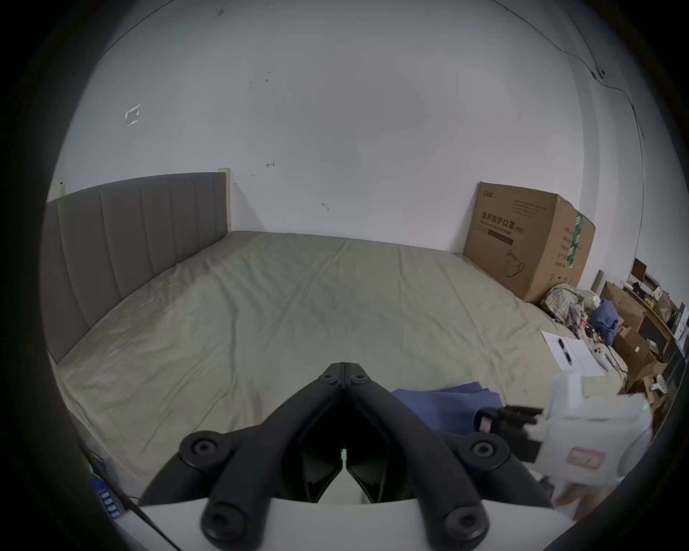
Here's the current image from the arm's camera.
Can you tell me whether the surface at [249, 365] or the surface at [268, 267] is closer to the camera? Answer: The surface at [249, 365]
what is distance of the surface at [367, 258] to the camera Answer: 86.3 cm
How far is the surface at [368, 388] from me, looking through this camera? Answer: 7.9 cm
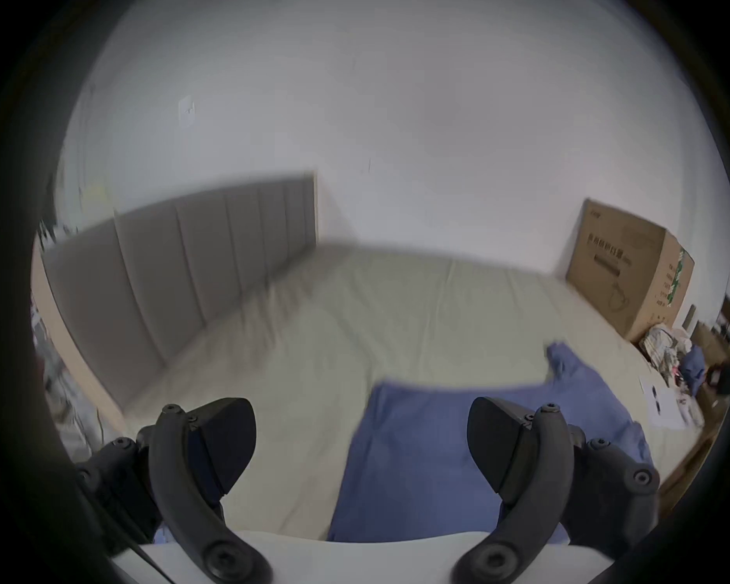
Can you tell me whether the surface at [361, 124] or the surface at [341, 352] is closer to the camera? Answer: The surface at [341, 352]
what is distance of the surface at [196, 259] to the camera Answer: 44.6 cm
How far is the surface at [405, 142] from me, looking through this camera? Answer: 89.1 cm
